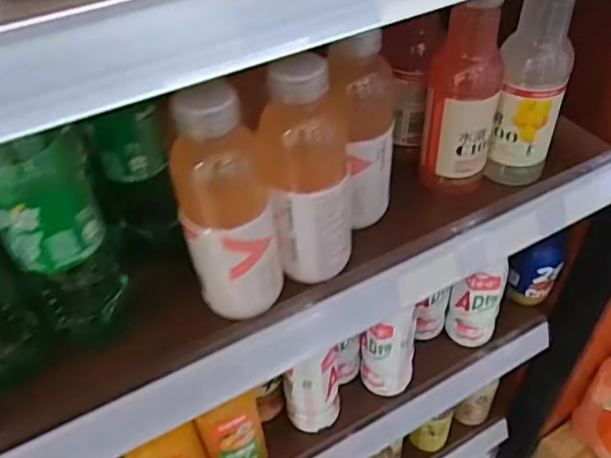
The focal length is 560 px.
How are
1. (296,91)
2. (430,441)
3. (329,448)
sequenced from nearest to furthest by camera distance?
(296,91) < (329,448) < (430,441)

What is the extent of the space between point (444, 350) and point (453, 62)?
44.8 centimetres

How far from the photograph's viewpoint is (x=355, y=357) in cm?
71.9

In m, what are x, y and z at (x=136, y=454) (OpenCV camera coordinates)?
(-0.163, 0.218, 0.542)

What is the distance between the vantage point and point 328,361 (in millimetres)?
618

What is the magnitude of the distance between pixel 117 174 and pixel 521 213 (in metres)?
0.366

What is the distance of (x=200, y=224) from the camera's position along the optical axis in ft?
1.285

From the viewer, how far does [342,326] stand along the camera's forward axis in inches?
18.99

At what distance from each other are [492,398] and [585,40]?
24.89 inches

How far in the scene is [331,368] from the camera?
0.637 m

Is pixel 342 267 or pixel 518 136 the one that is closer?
pixel 342 267

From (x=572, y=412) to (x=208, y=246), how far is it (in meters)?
0.923

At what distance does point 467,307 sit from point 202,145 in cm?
48.7

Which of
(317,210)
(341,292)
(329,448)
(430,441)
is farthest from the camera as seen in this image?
(430,441)

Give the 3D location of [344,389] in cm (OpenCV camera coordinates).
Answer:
(5.3, 21.3, 74.0)

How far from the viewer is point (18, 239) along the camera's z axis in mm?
344

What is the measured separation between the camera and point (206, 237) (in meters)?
0.389

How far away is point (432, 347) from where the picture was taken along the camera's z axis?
78.9 centimetres

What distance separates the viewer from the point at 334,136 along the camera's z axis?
396mm

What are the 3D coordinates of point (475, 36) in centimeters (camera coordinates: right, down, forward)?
(14.0, -15.9, 45.8)

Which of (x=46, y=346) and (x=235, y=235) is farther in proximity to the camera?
(x=46, y=346)

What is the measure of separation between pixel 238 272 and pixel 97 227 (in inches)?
3.95
